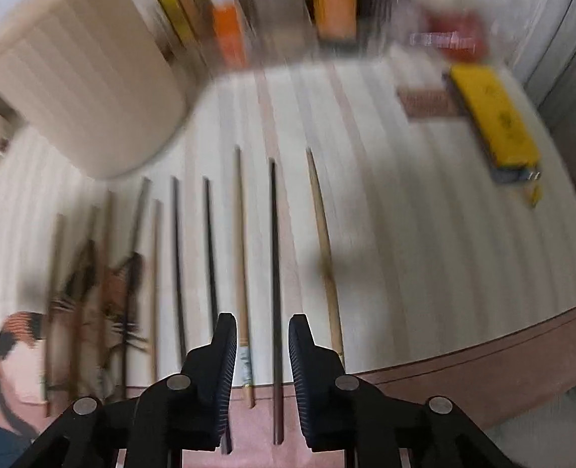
Query: Tell which is farther away: the beige ribbed holder @ x=82, y=79 or the cream striped mat @ x=414, y=230.
A. the cream striped mat B. the beige ribbed holder
Result: A. the cream striped mat
Query: How far back from the lens is the pale chopstick @ x=242, y=245?
A. 45.6 cm B. 25.8 cm
Result: B. 25.8 cm
Query: Camera distance of the yellow box @ x=495, y=118?
A. 13.0 cm B. 52.9 cm C. 26.2 cm
Result: C. 26.2 cm
Query: How far is the dark chopstick @ x=274, y=254 from me, looking through this camera?
A. 25.3 cm B. 12.6 cm
Result: A. 25.3 cm
